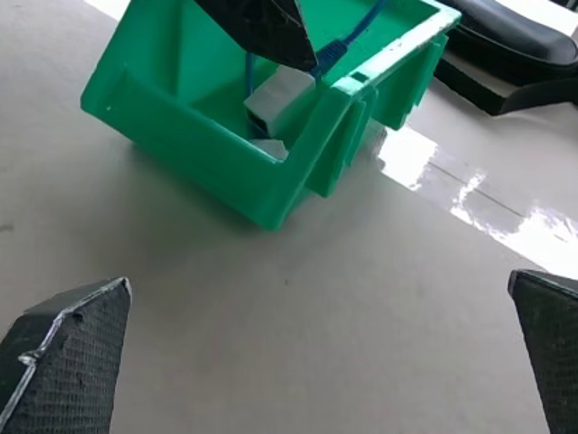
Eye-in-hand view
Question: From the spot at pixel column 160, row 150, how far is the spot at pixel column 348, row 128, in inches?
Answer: 3.5in.

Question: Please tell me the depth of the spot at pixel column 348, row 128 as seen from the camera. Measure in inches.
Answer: 9.9in.

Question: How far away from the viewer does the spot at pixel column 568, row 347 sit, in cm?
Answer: 8.5cm.

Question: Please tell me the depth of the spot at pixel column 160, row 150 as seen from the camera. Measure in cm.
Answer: 26.1cm.

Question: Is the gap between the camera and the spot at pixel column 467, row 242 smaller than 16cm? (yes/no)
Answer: No.

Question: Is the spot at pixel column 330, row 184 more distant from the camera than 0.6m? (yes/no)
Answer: No.

